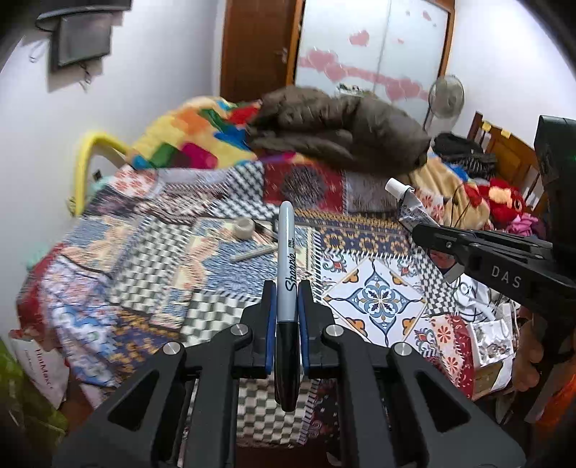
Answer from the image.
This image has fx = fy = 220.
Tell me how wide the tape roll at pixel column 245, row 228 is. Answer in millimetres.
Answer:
Looks like 41 millimetres.
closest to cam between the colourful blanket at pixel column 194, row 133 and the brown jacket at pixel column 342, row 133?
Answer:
It looks like the brown jacket is nearer.
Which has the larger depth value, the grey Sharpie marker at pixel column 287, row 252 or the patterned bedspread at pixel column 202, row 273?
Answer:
The patterned bedspread, it's more distant.
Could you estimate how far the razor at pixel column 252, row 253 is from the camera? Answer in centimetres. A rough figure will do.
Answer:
Looks like 38 centimetres.
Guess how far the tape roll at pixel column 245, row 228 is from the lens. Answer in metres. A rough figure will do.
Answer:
Around 0.39 metres.
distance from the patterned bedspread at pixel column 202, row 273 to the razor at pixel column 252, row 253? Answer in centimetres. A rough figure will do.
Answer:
That's roughly 9 centimetres.
